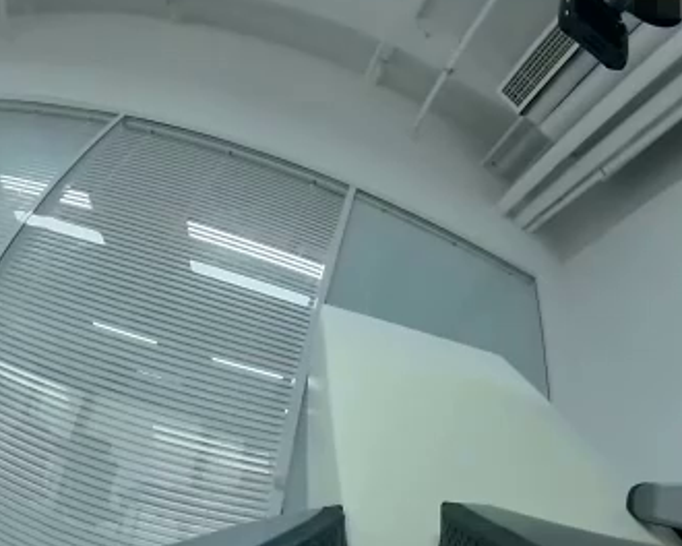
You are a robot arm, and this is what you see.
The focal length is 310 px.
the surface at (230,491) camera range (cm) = 66
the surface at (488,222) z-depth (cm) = 172
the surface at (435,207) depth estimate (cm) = 160
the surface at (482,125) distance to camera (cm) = 219
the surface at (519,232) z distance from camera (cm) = 180
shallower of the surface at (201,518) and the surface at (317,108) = surface at (201,518)
